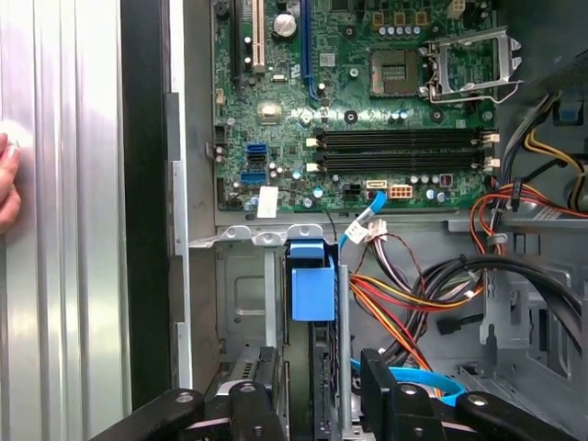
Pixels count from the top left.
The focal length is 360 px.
[request] How far does the camera sit from pixel (552, 163) in cm? Round it. Number only.
[reply] 32
[request] What's the z-distance of pixel (571, 317) from the camera in cm? Round it. Number only.
[reply] 22
[request] Which of pixel (163, 383) and pixel (237, 107) is the camera farther from?
[reply] pixel (237, 107)
[request] Estimate how far from the lens pixel (367, 302) is. Use cm. Round it. Number only.
[reply] 27
[request] How far from pixel (552, 163) is pixel (320, 321) in cm? Round it. Number only.
[reply] 28
[request] the depth at pixel (320, 321) in cm? Round it. Number only.
[reply] 19
